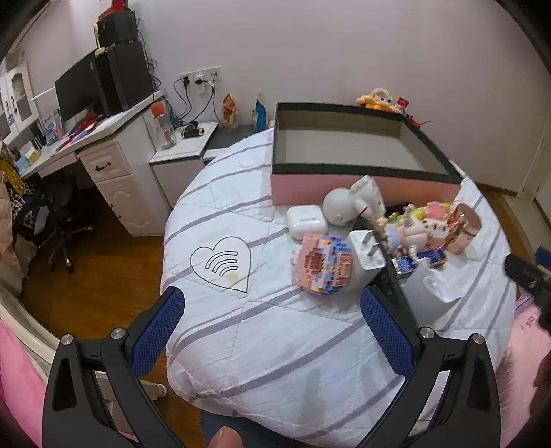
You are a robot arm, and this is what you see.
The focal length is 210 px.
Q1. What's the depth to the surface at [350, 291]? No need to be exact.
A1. approximately 180 mm

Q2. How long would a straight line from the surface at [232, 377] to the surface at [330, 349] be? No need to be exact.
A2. approximately 85 mm

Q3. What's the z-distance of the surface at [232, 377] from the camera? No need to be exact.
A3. approximately 142 mm

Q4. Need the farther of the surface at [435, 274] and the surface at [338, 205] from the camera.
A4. the surface at [338, 205]

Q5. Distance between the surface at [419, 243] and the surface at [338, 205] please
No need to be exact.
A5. approximately 103 mm

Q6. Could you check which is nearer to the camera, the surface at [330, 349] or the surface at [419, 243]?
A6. the surface at [330, 349]

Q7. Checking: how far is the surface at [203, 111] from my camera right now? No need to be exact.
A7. approximately 1100 mm

